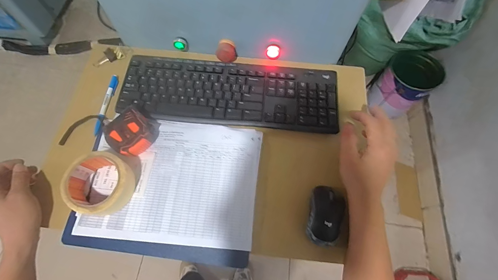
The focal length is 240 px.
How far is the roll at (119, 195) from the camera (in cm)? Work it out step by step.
Edge pixels: (60, 183), (136, 183)
Real span across the line of sight ≈ 12.8 cm
Span in the image = 136 - 60 = 76 px
Distance from the camera = focal length × real span / span in the image = 240 × 12.8 / 76 = 40.4 cm
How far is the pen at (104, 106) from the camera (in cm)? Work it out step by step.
Edge pixels: (116, 75), (95, 136)
Real span across the line of sight ≈ 13.1 cm
Span in the image = √((116 - 95)² + (136 - 75)²) = 65 px
Distance from the camera = focal length × real span / span in the image = 240 × 13.1 / 65 = 48.4 cm
